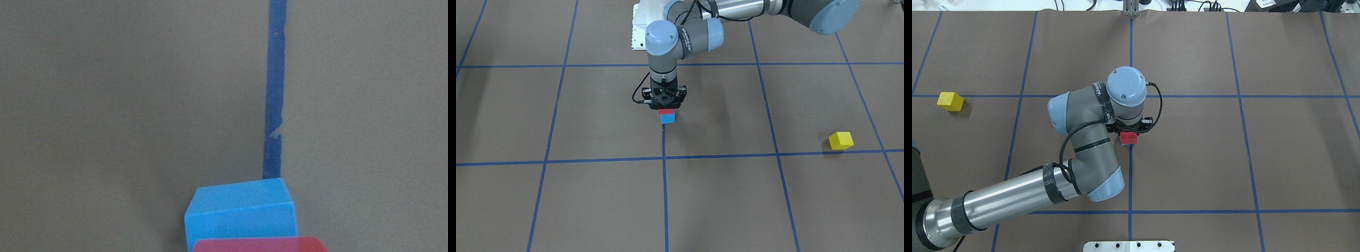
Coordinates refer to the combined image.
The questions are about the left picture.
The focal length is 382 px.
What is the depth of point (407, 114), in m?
0.22
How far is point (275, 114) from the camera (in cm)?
21.7
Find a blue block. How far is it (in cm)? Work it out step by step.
Position in the image: (240, 216)
Edge pixels: (185, 223), (293, 203)
Size in the image = sqrt((293 - 185)**2 + (223 - 203)**2) = 110 px
Actual size ~ 4.8 cm
Distance from the camera = focal length * actual size / size in the image = 382 * 4.8 / 110 = 16.7 cm
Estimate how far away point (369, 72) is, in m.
0.22
